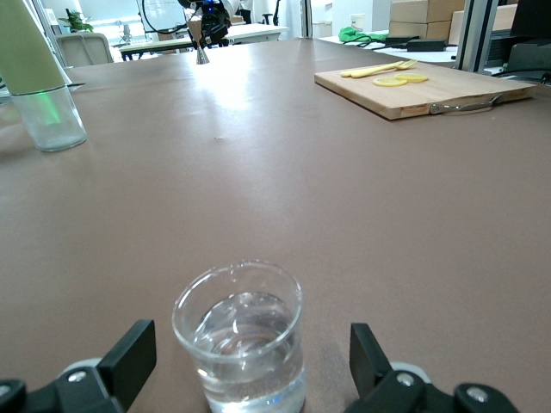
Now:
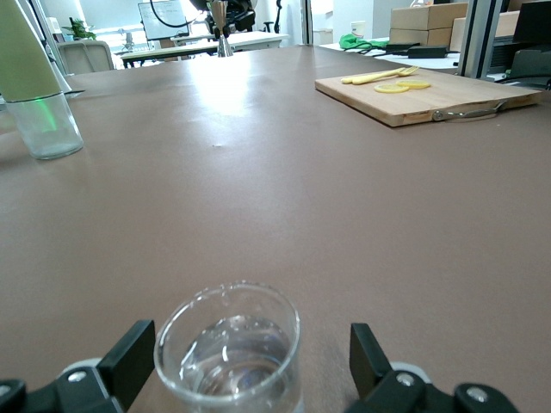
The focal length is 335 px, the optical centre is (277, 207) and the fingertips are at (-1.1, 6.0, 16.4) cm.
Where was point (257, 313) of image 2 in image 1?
[263, 288]
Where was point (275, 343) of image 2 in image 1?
[279, 319]
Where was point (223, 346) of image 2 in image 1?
[233, 321]
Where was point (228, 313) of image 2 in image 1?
[237, 289]
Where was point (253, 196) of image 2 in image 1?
[255, 186]
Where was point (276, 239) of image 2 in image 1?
[278, 227]
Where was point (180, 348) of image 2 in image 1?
[194, 319]
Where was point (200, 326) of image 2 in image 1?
[212, 299]
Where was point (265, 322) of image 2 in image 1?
[270, 297]
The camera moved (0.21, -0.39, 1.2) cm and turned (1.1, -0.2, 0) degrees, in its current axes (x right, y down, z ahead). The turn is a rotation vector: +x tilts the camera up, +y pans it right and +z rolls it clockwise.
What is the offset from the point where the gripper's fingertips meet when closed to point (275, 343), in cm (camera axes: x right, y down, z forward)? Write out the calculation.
Match in image 1: (279, 319)
Lens distortion: small
With the camera's turn undone = (279, 319) rotated by (-1.1, 0.2, 0) degrees = (280, 326)
Shift in y = 326 − 343 = -17 px
Pixels from centre = 326 − 207 = 119 px
Depth = (focal length × move down − pixels from centre × move ahead) ÷ shift = (335 × (-0.39) − 119 × 1.2) ÷ (-17) = (-130.65 − 142.8) ÷ (-17) = -273.45 ÷ (-17) = 16.1 cm
Right of the camera = (x − centre x) × depth ÷ focal length = (275 − 277) × 16.1 ÷ 335 = -0.1 cm
Down from the camera = (y − centre y) × depth ÷ focal length = (343 − 207) × 16.1 ÷ 335 = 6.5 cm
Offset = (right, down, depth) − fingertips = (-0.1, 6.5, 16.1) − (-1.1, 6.0, 16.4) = (1.0, 0.5, -0.3) cm
If I closed now, would that point be between the fingertips? yes
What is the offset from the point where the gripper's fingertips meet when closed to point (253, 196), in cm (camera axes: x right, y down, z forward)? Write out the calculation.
Match in image 1: (255, 186)
Lens distortion: small
With the camera's turn undone = (255, 186) rotated by (-1.1, 0.2, 0) degrees = (256, 192)
Shift in y = 192 − 196 = -4 px, too small to triangulate
Depth by eye ≈ 31.7 cm
Right of the camera = (x − centre x) × depth ÷ focal length = (253 − 277) × 31.7 ÷ 335 = -2.3 cm
Down from the camera = (y − centre y) × depth ÷ focal length = (196 − 207) × 31.7 ÷ 335 = -1.0 cm
Offset = (right, down, depth) − fingertips = (-2.3, -1.0, 31.7) − (-1.1, 6.0, 16.4) = (-1.2, -7.0, 15.3) cm
If I closed now, would that point be between the fingertips? no
